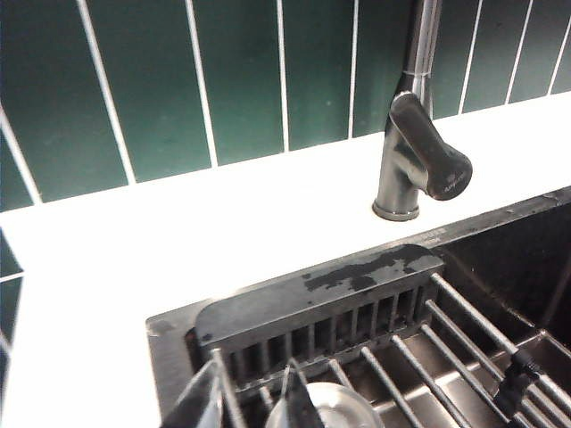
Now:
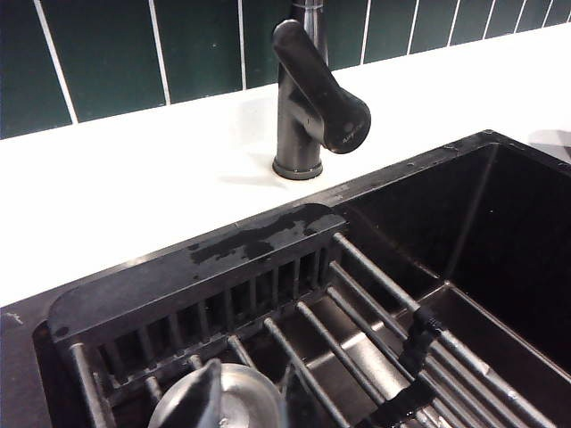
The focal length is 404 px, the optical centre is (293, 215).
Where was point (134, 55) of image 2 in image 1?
[264, 113]
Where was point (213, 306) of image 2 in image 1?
[318, 330]
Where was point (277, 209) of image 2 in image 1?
[378, 247]
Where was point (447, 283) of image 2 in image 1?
[543, 332]
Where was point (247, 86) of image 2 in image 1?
[352, 136]
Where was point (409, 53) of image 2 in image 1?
[508, 102]
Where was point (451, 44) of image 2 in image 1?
[551, 93]
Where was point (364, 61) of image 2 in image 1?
[462, 112]
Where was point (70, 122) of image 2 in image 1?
[210, 166]
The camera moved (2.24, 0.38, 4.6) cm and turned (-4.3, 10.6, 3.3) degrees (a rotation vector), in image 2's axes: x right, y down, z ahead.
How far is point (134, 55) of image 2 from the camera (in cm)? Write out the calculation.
In image 1: (264, 113)
Lens distortion: small
With the camera's turn undone = (264, 113) rotated by (4.3, -10.6, -3.3) degrees = (178, 80)
Disparity in x = 178 - 134 = 44 px
Pixels from centre = 178 - 293 = -115 px
Depth = (focal length * move right - pixels from centre * move ahead) / disparity = (404 * 2.24 - (-115) * 4.6) / 44 = (904.96 - (-529)) / 44 = 1433.96 / 44 = 32.6 cm
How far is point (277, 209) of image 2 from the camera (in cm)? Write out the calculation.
In image 1: (378, 247)
Lens distortion: small
With the camera's turn undone = (378, 247) rotated by (4.3, -10.6, -3.3) degrees = (303, 213)
Disparity in x = 303 - 277 = 26 px
Pixels from centre = 303 - 293 = 10 px
Depth = (focal length * move right - pixels from centre * move ahead) / disparity = (404 * 2.24 - 10 * 4.6) / 26 = (904.96 - 46) / 26 = 858.96 / 26 = 33.0 cm
